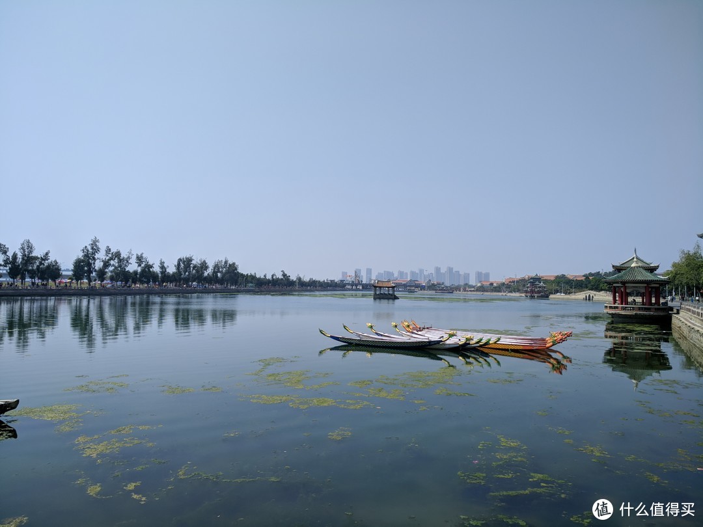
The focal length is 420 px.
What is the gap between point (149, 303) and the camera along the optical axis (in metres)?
74.6

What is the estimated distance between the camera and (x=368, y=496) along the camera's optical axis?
805 cm

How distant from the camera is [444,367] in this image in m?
21.5

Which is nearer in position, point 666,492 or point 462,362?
point 666,492

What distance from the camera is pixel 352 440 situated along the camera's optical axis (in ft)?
35.7

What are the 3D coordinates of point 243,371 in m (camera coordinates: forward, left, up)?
(19.34, 4.96, -4.93)

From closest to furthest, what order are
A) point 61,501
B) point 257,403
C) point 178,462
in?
point 61,501 < point 178,462 < point 257,403

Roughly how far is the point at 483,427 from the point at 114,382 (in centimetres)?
1409

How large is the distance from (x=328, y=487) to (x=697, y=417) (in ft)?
39.9

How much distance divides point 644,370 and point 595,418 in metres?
10.3

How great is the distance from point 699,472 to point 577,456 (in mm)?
2427

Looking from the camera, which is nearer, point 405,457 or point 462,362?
point 405,457

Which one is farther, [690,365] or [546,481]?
[690,365]

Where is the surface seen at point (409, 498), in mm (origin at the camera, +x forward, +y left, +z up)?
(8047, -1097, -4467)

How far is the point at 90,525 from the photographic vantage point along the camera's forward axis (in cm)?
706

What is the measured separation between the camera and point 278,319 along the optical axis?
159 feet

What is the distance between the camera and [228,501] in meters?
7.80

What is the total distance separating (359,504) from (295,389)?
865 centimetres

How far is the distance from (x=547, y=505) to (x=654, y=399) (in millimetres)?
10413

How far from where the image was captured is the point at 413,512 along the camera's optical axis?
7570mm

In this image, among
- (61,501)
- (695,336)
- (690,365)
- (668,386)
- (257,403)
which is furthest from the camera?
(695,336)

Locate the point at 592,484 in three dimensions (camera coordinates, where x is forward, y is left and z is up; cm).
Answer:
(866, -493, -453)

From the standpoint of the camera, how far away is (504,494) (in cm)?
821
